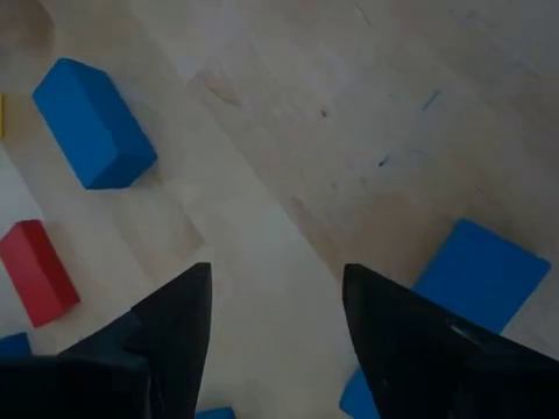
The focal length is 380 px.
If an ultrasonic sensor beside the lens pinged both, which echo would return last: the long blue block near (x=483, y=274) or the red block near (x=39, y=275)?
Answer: the red block
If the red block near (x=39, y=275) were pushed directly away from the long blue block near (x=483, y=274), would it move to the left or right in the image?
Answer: left
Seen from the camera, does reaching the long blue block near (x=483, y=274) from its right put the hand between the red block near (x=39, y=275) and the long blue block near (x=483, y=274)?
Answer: no
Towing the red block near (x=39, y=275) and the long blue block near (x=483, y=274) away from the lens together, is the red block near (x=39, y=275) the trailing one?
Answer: no
